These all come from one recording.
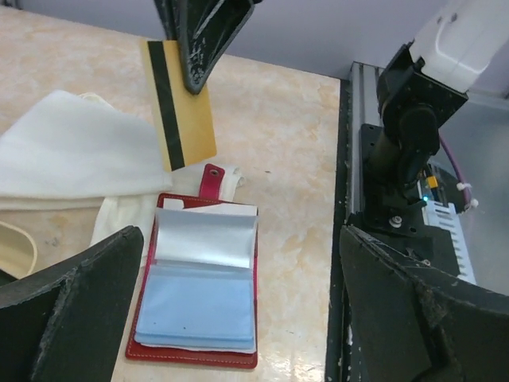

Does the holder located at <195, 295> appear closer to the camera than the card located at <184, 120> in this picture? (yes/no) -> no
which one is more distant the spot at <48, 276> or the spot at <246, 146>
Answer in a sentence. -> It would be the spot at <246, 146>.
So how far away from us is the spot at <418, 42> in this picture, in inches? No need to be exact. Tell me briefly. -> Close to 13 inches.
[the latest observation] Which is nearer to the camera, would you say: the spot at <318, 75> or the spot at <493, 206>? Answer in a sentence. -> The spot at <493, 206> is closer.
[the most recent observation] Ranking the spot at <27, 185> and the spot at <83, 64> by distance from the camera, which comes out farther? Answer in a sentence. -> The spot at <83, 64> is the farther one.
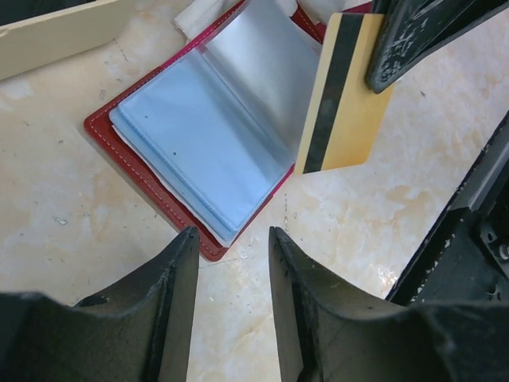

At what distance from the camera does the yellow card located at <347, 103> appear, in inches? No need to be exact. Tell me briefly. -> 7 inches or so.
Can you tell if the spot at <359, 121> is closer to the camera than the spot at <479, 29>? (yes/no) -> yes
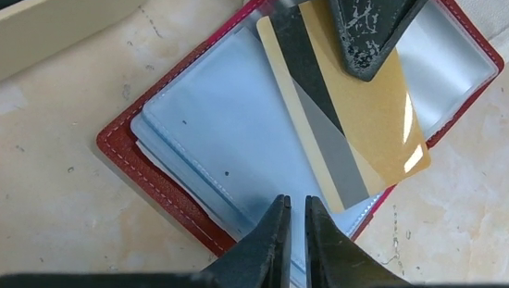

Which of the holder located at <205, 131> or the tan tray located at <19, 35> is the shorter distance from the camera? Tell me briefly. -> The tan tray, by the look of it.
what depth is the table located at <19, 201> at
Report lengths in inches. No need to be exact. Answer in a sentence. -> It's 6 inches away.
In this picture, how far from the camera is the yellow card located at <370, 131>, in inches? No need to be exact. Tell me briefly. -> Maybe 6 inches.
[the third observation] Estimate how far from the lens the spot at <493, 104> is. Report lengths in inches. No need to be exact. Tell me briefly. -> Looks like 8 inches.
